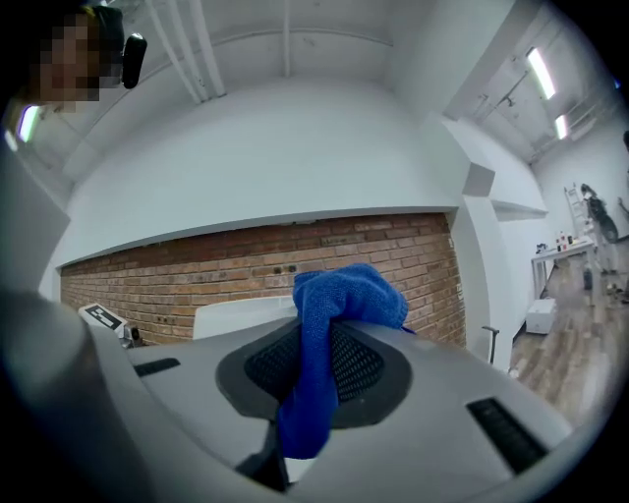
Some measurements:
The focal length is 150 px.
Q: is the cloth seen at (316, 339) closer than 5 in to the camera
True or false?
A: true
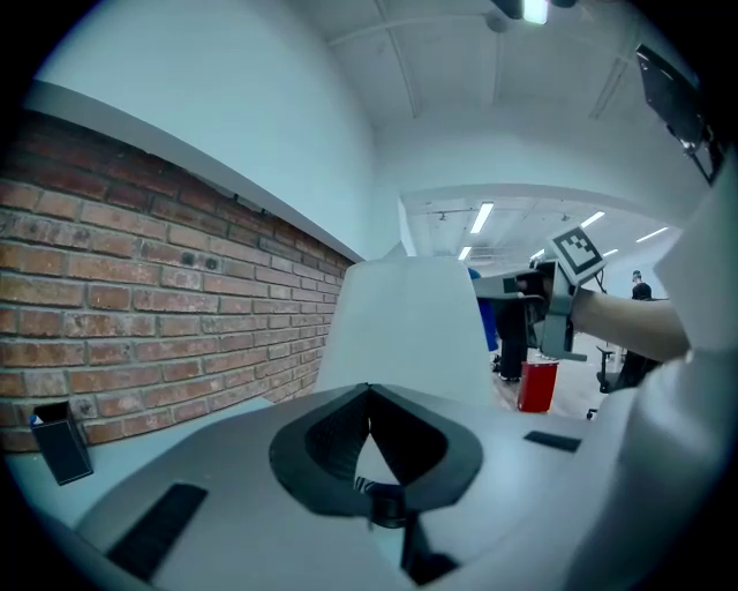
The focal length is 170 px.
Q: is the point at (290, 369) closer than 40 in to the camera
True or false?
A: true
